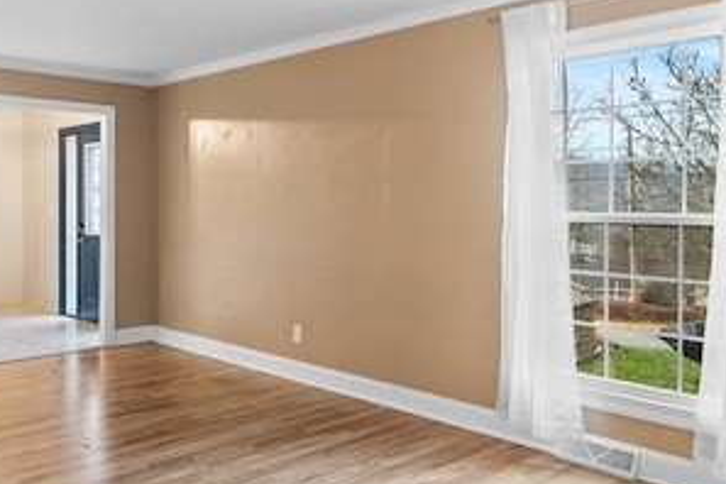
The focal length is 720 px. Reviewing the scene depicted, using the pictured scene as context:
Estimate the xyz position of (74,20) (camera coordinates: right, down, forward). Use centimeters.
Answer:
(-202, -155, 480)

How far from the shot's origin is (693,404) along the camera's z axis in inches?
143

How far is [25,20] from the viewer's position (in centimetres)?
477

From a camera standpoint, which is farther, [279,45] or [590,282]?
[279,45]

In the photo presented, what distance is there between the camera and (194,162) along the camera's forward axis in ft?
21.7

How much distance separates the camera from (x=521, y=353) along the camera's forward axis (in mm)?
4104

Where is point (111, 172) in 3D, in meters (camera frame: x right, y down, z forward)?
(-2.45, -0.68, 6.75)

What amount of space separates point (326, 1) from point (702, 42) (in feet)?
7.05

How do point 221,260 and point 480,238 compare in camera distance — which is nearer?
point 480,238

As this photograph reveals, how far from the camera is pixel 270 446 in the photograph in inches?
162

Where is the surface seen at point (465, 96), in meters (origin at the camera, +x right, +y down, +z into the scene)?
(0.62, -0.91, 4.45)

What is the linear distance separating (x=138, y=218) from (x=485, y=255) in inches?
156

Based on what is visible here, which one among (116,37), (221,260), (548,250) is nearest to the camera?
(548,250)

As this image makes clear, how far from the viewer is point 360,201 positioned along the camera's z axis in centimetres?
514

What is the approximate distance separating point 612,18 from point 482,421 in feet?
7.93

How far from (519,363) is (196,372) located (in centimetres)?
285

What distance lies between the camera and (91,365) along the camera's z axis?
5.99 metres

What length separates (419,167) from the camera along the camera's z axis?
4.73m

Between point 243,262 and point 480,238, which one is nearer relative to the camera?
point 480,238

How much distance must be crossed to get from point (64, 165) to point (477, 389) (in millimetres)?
6375

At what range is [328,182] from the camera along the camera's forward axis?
17.6ft

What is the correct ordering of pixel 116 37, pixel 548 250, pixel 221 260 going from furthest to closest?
pixel 221 260 → pixel 116 37 → pixel 548 250

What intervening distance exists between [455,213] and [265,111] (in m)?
2.13
